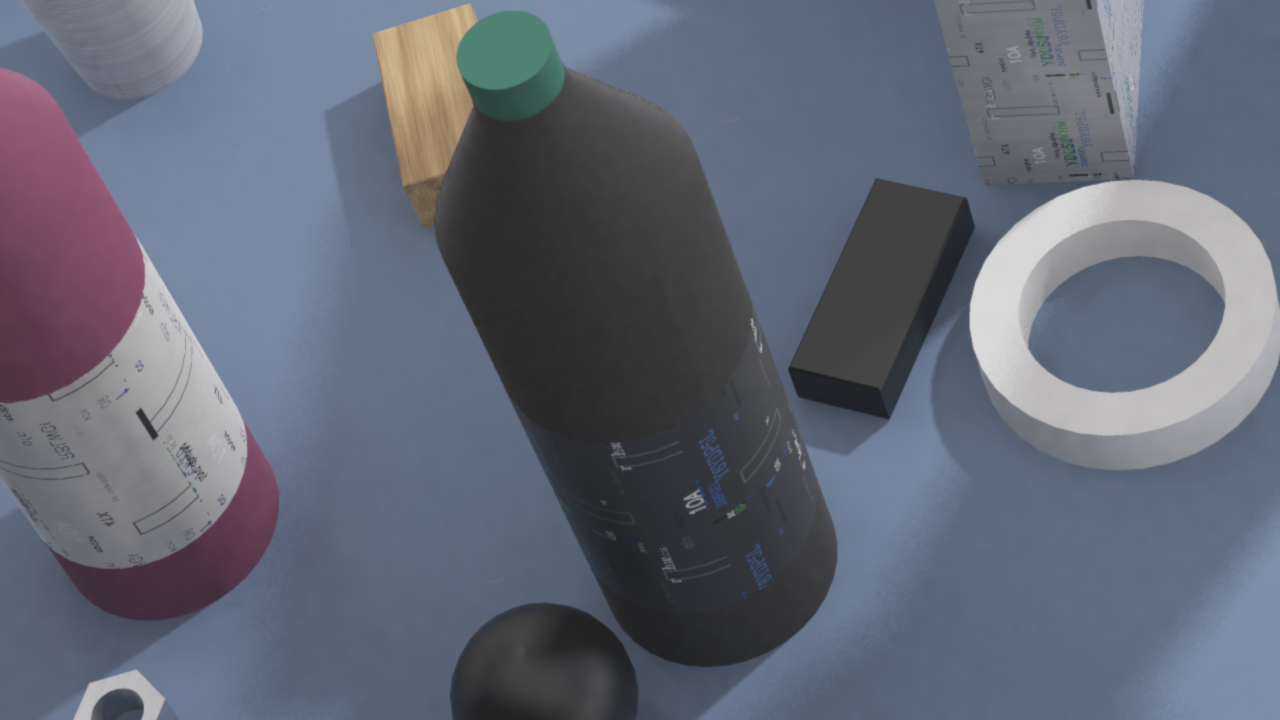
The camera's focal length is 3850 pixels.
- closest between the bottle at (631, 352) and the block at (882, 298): The bottle
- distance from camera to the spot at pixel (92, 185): 1.31m
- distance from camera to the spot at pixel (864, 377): 1.42m
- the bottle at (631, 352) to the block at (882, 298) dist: 0.23m
